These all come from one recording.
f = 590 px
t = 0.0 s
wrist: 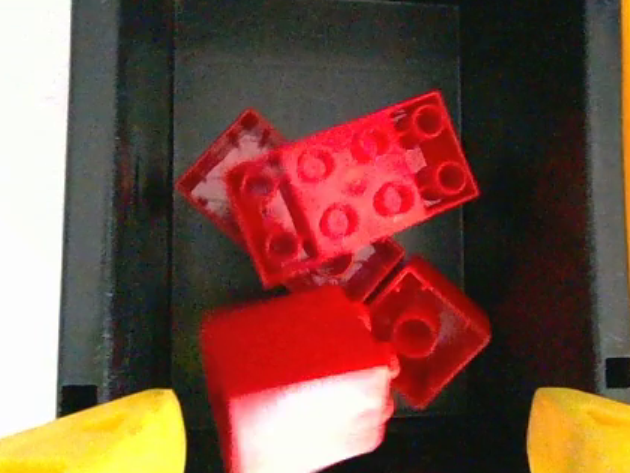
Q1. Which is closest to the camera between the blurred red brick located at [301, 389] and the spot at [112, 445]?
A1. the spot at [112, 445]

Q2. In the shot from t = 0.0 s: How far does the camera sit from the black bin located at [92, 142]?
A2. 11.5 cm

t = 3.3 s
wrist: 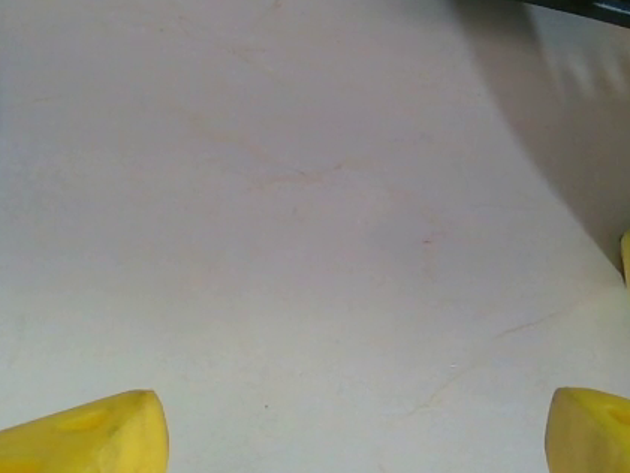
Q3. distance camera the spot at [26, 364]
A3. 18.0 cm

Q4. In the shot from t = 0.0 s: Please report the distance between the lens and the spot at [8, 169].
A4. 18.7 cm

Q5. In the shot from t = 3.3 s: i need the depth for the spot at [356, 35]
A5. 22.2 cm

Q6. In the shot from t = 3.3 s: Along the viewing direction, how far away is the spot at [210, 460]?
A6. 18.8 cm

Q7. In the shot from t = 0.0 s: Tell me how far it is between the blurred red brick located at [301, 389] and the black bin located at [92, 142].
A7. 6.9 cm

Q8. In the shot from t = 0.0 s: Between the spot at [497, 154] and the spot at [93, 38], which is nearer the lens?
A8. the spot at [93, 38]

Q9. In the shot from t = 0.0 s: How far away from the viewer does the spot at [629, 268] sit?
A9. 12.9 cm

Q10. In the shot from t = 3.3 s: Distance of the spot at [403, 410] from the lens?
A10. 20.4 cm

